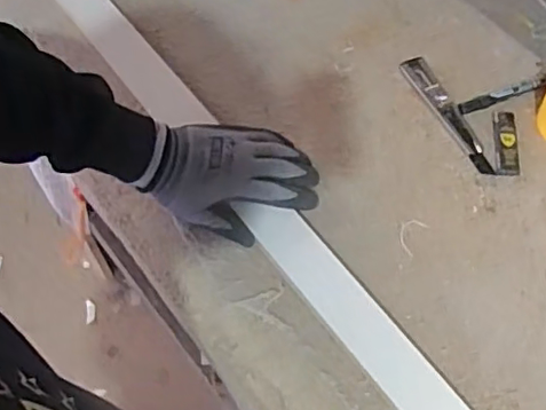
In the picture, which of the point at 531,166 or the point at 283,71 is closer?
the point at 531,166

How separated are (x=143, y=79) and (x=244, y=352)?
349mm

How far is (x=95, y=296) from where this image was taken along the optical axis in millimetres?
1640

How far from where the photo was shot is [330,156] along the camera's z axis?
73.4 centimetres

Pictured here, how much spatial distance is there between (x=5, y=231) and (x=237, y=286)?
1137 mm

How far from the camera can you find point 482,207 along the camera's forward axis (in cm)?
69.3

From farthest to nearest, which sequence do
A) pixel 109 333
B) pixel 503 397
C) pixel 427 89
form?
pixel 109 333 > pixel 427 89 > pixel 503 397

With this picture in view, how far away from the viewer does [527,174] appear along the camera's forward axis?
2.322 feet

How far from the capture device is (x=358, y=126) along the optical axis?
2.479 feet

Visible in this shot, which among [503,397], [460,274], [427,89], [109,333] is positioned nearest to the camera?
[503,397]

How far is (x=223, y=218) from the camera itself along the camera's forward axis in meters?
0.671

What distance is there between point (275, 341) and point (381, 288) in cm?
11.5

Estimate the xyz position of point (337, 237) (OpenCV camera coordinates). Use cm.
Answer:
(6.4, 3.3, 67.1)

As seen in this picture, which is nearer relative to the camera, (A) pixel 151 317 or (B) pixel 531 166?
(B) pixel 531 166

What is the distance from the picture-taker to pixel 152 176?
26.06 inches

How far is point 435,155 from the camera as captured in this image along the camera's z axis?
727 mm

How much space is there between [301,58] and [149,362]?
1.028m

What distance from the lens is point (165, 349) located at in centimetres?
161.2

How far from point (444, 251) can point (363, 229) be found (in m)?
0.084

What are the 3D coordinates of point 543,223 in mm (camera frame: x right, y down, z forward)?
(277, 19, 680)

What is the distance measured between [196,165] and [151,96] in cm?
15.5

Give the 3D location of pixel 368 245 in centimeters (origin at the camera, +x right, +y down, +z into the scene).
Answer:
(9.5, 4.1, 67.0)
